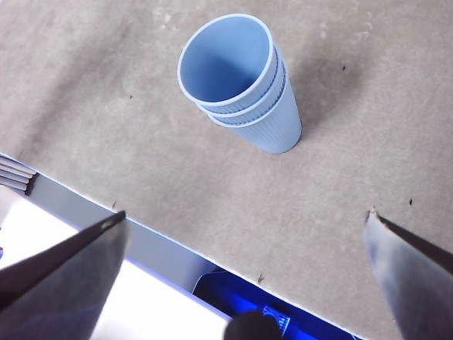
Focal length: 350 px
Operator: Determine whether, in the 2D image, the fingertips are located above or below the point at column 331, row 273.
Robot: Above
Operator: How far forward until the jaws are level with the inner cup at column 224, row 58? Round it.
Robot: 21 cm
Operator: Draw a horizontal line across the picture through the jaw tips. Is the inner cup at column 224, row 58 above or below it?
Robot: Above
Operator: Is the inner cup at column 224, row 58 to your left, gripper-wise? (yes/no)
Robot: Yes
